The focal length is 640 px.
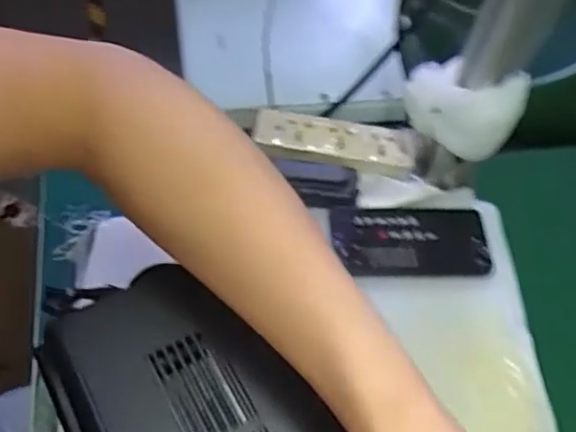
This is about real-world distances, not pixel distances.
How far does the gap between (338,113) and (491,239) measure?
0.719 feet

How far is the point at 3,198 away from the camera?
1.55 m

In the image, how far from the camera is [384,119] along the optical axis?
755 mm

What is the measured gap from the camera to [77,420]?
352 mm

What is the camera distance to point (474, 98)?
1.894 ft

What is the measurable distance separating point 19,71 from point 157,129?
7.8 cm

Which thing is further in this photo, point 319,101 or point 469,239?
point 319,101

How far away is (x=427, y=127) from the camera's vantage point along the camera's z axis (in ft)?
2.04

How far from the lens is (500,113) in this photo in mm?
588

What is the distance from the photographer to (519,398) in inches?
22.31

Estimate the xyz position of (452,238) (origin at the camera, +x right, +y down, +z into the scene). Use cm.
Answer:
(16.4, 2.3, 64.9)

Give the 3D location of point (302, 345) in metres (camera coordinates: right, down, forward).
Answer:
(0.006, 0.058, 0.289)

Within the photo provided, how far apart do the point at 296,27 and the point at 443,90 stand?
0.34 m

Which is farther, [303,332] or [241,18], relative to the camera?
[241,18]

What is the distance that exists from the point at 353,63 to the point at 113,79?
1.906ft

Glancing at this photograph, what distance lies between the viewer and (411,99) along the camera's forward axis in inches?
24.06

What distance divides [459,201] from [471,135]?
0.09 metres

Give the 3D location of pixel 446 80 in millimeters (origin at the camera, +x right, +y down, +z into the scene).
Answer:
(144, -123, 587)

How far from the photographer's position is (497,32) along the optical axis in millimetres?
537

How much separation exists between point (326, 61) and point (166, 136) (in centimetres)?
58.0

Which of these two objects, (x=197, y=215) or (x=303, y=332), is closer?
(x=303, y=332)

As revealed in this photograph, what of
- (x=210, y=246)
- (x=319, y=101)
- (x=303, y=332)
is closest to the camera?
(x=303, y=332)

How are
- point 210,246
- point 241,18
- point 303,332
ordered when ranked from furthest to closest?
point 241,18, point 210,246, point 303,332
